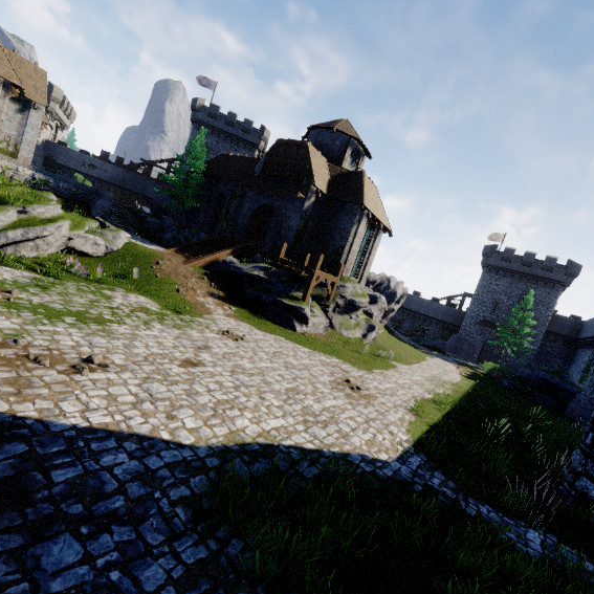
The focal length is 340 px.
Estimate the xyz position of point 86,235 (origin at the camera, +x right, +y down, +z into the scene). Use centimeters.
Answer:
(-1096, -319, 1788)

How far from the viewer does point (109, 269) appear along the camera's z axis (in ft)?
57.7

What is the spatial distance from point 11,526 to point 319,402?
23.7 feet

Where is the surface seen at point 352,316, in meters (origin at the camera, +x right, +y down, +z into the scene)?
(4.10, 1.50, 24.51)

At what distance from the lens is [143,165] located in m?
54.6

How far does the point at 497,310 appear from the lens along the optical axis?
157ft

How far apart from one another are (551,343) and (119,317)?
5470cm

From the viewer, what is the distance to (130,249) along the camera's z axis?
64.8 ft

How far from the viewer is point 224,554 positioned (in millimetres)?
4302

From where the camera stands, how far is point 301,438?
7.60 m

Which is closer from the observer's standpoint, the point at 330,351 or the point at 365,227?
the point at 330,351

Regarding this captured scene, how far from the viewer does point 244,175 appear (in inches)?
1313

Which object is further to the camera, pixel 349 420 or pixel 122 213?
pixel 122 213

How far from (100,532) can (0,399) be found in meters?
2.92

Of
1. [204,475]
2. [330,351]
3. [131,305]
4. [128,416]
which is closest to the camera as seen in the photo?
[204,475]

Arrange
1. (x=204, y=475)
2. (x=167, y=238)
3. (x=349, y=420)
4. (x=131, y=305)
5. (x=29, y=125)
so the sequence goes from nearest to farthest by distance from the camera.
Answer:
(x=204, y=475) < (x=349, y=420) < (x=131, y=305) < (x=167, y=238) < (x=29, y=125)

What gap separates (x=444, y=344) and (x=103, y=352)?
4061cm

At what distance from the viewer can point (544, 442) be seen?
48.4 ft

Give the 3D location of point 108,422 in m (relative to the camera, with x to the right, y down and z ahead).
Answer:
(-3.18, 2.13, 5.67)

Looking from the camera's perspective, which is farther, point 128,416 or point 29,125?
point 29,125

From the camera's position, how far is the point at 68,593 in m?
3.21

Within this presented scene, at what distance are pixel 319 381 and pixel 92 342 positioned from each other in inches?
276

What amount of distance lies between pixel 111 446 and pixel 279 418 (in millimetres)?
3870
